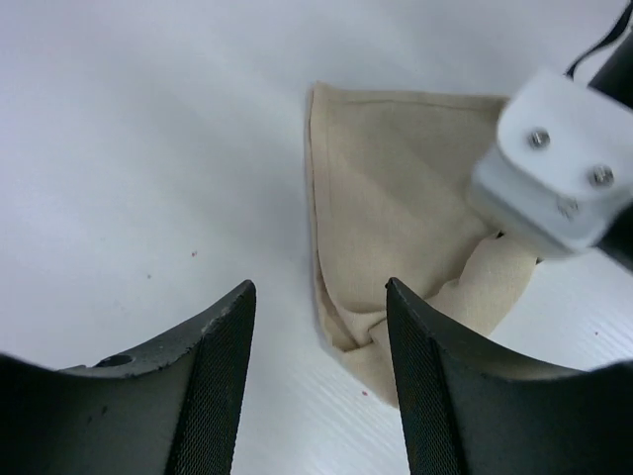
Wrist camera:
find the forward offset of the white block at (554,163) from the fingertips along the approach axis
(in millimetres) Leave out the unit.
6

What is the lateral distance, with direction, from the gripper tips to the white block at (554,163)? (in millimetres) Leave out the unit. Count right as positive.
+69

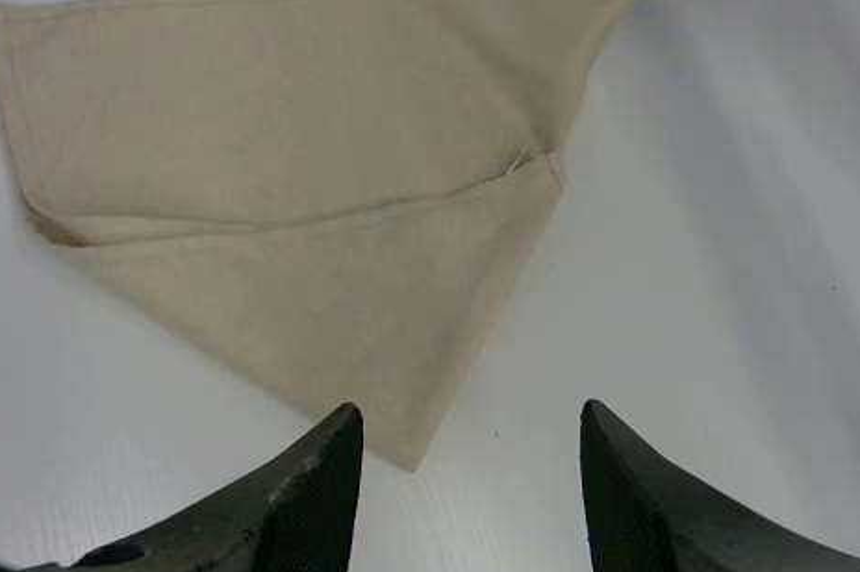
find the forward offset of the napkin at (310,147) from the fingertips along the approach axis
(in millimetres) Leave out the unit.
280

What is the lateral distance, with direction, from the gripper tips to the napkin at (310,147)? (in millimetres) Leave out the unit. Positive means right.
-95

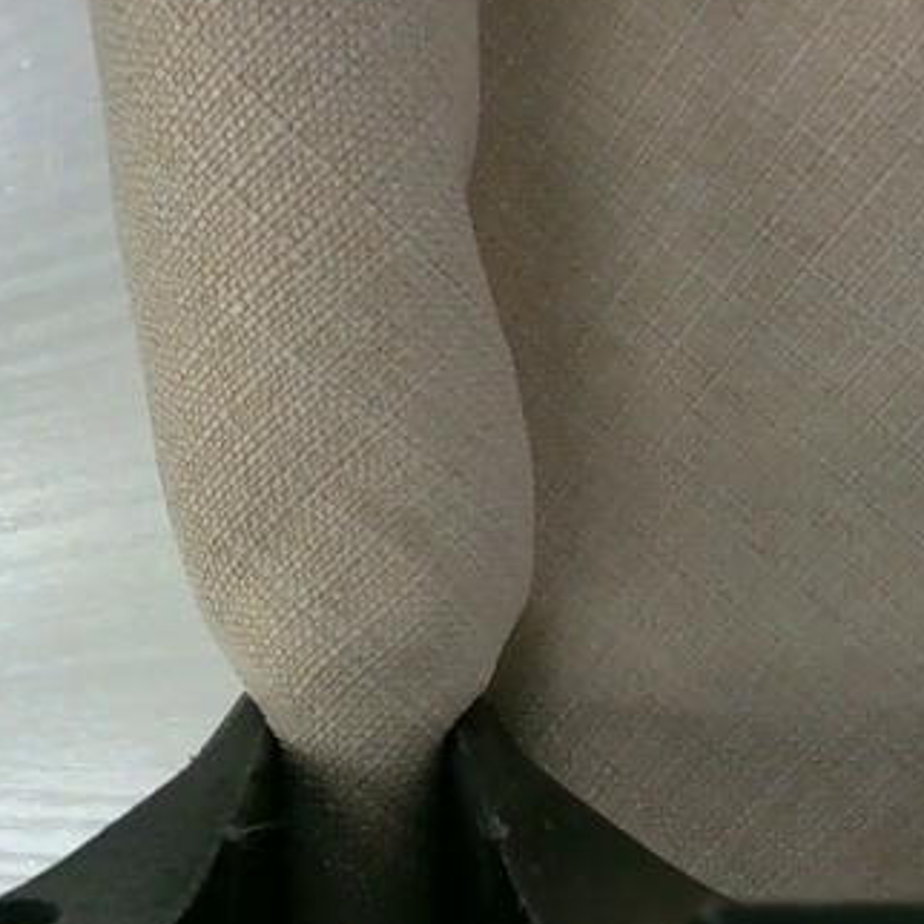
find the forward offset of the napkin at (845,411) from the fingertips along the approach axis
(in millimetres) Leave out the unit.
10

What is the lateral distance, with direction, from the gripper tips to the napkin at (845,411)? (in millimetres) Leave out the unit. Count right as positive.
+53

